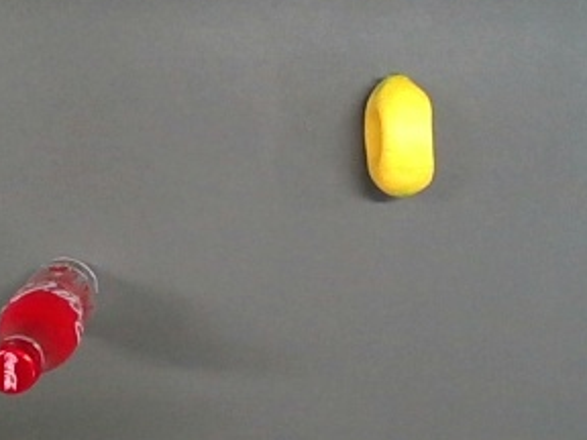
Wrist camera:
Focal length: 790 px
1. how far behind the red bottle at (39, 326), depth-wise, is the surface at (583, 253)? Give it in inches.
about 7.7 inches
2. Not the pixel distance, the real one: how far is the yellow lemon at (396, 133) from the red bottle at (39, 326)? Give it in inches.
about 10.7 inches
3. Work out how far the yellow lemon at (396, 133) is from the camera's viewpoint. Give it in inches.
about 21.7 inches
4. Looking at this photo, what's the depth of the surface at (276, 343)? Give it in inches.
about 24.2 inches
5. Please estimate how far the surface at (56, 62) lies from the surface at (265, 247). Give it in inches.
about 8.2 inches
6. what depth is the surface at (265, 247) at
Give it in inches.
about 23.7 inches
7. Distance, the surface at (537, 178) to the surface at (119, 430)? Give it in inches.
about 14.9 inches
